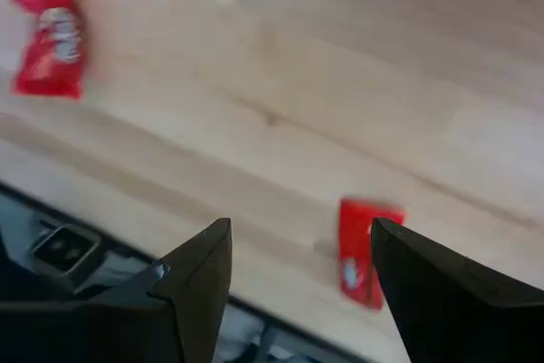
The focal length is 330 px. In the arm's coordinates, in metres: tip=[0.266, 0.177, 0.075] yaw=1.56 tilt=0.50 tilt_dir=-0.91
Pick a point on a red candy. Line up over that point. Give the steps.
Red candy: pixel (49, 76)
Spot straight below the gripper: (361, 129)
Error right in the picture ≈ -0.180 m
Error up in the picture ≈ 0.012 m
Picture right, in the arm's axes = (cos(yaw), sin(yaw)) = (cos(1.56), sin(1.56)) = (0.011, 1.000)
Picture up, in the arm's axes = (-sin(yaw), cos(yaw)) = (-1.000, 0.011)
Move = error right × picture right + error up × picture up = -0.180 × (0.011, 1.000) + 0.012 × (-1.000, 0.011) = (-0.014, -0.180) m
Goal = tip + move = (0.266, 0.177) + (-0.014, -0.180) = (0.252, -0.003) m
Distance to move = √((-0.014)² + (-0.180)²) = 0.181 m
Lined up to begin with (within 0.02 m)? 0.181 ≥ 0.02, so no
